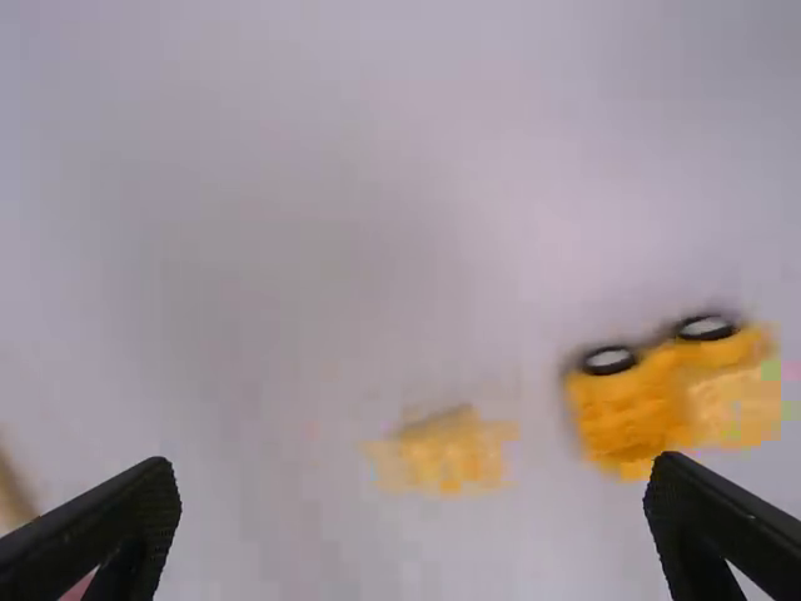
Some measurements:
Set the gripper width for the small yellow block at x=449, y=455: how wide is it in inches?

1.8 inches

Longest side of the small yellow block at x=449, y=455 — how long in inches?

3.0 inches

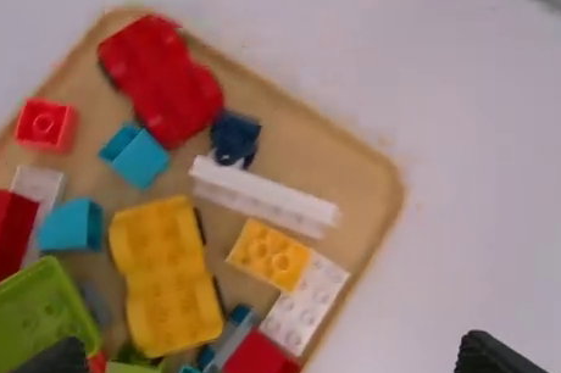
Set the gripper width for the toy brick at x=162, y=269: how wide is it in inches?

2.1 inches

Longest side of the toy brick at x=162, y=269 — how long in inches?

3.9 inches

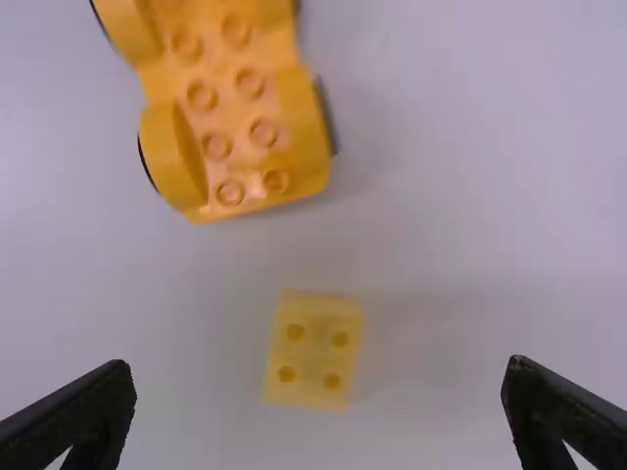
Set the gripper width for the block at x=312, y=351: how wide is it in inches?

1.3 inches

